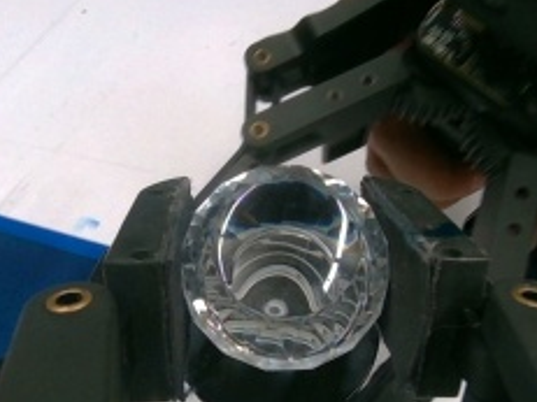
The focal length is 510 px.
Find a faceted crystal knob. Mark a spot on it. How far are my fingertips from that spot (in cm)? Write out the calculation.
Where the fingertips would meet: at (271, 232), depth ≈ 10.8 cm
Faceted crystal knob: at (284, 263), depth ≈ 8.9 cm
Forward = object depth − fingertip depth = 8.9 − 10.8 = -1.9 cm
Right of the fingertips ≈ 0.1 cm
Down from the fingertips ≈ 0.6 cm
Distance = √(forward² + right² + down²) = √((-1.9)² + 0.1² + 0.6²) = 2.0 cm
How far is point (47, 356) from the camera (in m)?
0.065
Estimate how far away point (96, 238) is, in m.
0.266
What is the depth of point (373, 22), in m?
0.143
